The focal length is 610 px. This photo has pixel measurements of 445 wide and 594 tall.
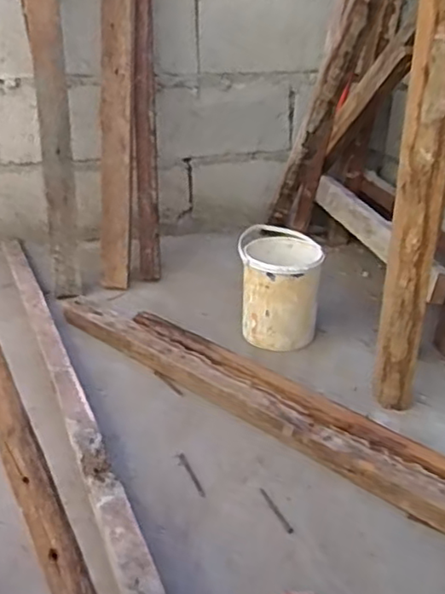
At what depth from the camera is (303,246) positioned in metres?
1.376

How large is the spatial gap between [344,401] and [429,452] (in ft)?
0.730

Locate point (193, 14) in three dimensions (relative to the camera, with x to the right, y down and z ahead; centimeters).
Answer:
(-7.6, -76.6, 170.6)

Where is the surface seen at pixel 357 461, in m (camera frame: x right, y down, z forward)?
(0.215, 0.261, 0.954)

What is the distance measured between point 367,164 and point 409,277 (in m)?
0.994

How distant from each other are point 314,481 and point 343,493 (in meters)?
0.050

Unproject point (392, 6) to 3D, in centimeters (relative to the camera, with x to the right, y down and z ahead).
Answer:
(44.4, -75.3, 159.5)

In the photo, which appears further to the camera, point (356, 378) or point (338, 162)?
point (338, 162)

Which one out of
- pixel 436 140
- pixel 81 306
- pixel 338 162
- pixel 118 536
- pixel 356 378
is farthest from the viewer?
pixel 338 162

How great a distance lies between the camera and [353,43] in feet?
3.701

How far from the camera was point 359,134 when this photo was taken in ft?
5.671

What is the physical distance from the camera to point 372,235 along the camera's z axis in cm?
148.1

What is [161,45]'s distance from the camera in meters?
1.716

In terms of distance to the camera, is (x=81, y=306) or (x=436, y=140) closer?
(x=436, y=140)

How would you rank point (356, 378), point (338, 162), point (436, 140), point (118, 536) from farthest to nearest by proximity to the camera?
point (338, 162)
point (356, 378)
point (436, 140)
point (118, 536)

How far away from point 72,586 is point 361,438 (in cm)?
58.4

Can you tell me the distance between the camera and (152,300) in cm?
151.5

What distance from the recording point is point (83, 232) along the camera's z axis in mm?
1862

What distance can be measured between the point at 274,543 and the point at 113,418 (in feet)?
1.325

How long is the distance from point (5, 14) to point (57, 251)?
0.631 metres

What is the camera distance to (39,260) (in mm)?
1827

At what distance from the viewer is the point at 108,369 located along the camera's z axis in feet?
4.253
